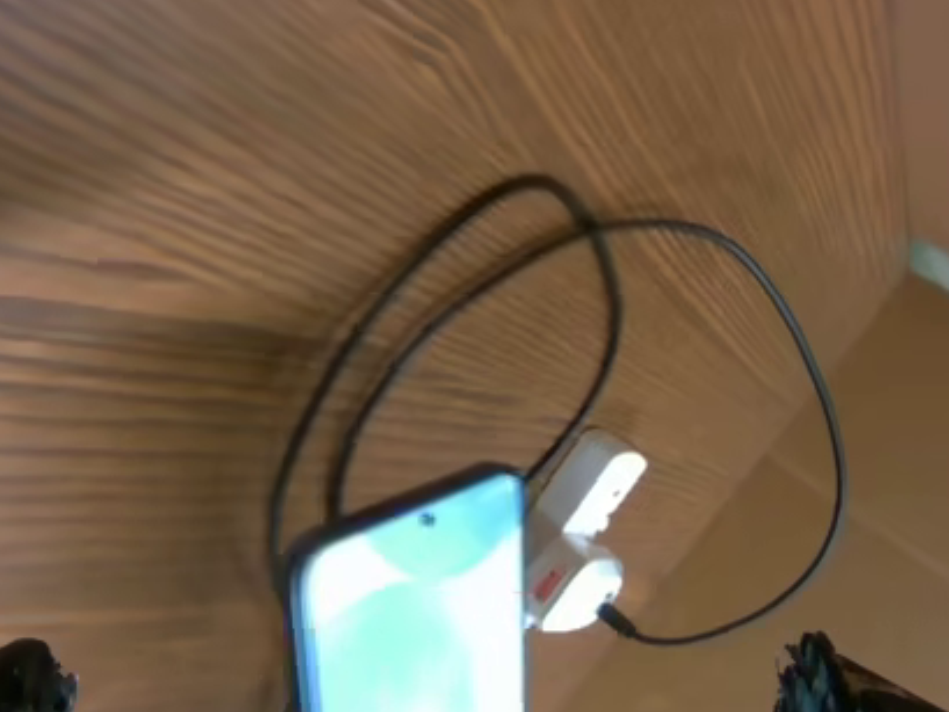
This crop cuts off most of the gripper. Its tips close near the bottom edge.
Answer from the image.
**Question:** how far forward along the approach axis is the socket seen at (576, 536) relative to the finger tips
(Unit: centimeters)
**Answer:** 28.6cm.

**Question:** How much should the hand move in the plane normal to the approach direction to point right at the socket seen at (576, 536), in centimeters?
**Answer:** 8.1cm to the right, 18.0cm down.

